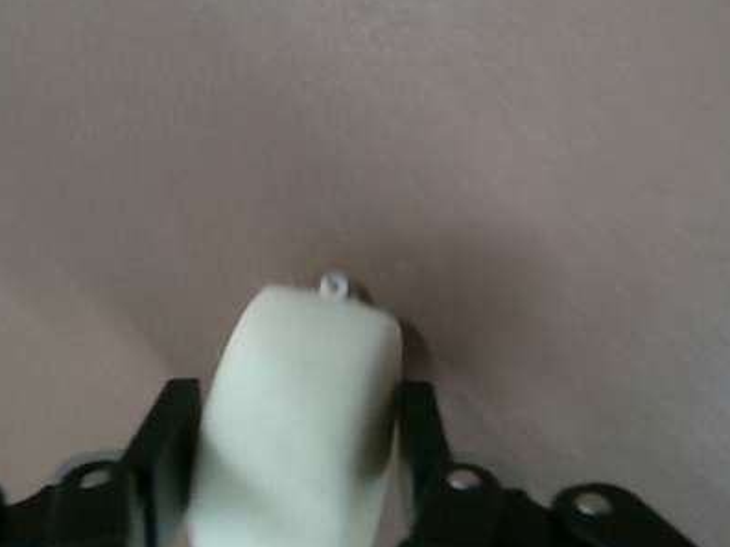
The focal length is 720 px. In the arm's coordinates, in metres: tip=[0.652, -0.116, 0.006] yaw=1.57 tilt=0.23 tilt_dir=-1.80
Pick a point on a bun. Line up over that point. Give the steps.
Bun: at (301, 455)
Where the gripper would land: (296, 447)
Error right in the image ≈ 0.011 m
Error up in the image ≈ 0.013 m
Image right, in the arm's axes = (cos(yaw), sin(yaw)) = (cos(1.57), sin(1.57)) = (0.001, 1.000)
Image up, in the arm's axes = (-sin(yaw), cos(yaw)) = (-1.000, 0.001)
Move = error right * image right + error up * image up = 0.011 * (0.001, 1.000) + 0.013 * (-1.000, 0.001) = (-0.013, 0.011) m
Goal = tip + move = (0.652, -0.116) + (-0.013, 0.011) = (0.639, -0.105) m
Length of the move = sqrt((-0.013)^2 + 0.011^2) = 0.017 m
Lined up already (within 0.02 m)? 0.017 < 0.02, so yes
